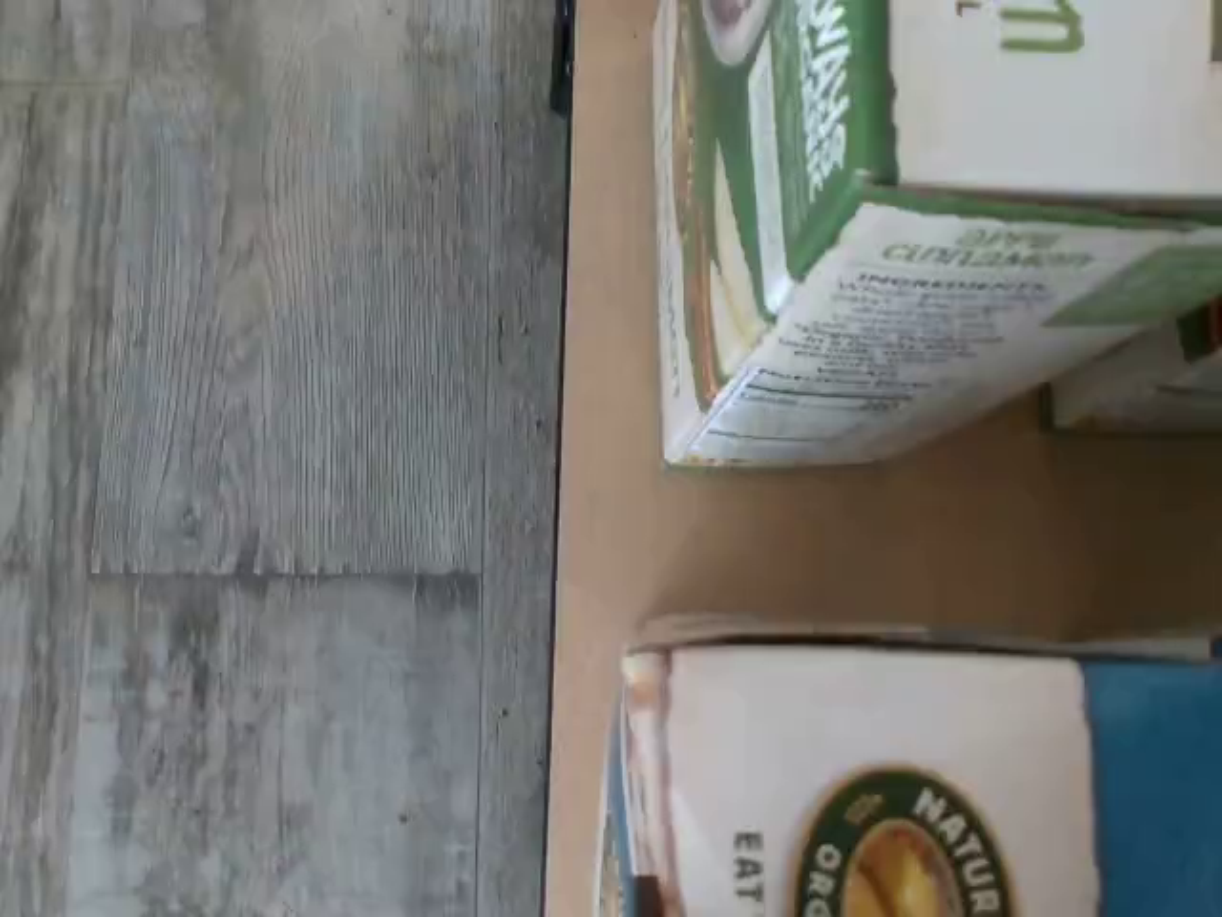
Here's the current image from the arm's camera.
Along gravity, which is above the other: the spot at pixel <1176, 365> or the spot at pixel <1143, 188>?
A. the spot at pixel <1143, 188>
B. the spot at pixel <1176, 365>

A.

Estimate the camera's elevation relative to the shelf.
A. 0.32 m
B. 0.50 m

A.

